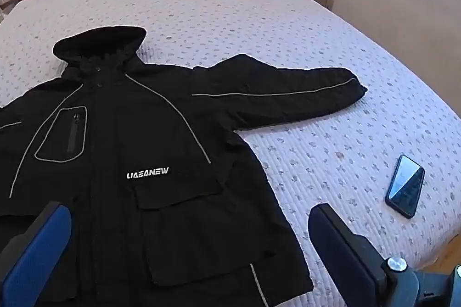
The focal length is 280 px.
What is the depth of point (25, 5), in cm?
133.0
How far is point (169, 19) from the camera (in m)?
1.041
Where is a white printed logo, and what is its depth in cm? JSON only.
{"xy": [158, 170], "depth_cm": 48.1}
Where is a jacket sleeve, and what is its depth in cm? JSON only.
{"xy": [257, 94], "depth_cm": 64.7}
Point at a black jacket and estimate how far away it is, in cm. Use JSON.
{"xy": [183, 243], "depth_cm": 38.0}
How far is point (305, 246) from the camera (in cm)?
38.9
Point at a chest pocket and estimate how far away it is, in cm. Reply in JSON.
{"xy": [64, 143], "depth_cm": 53.1}
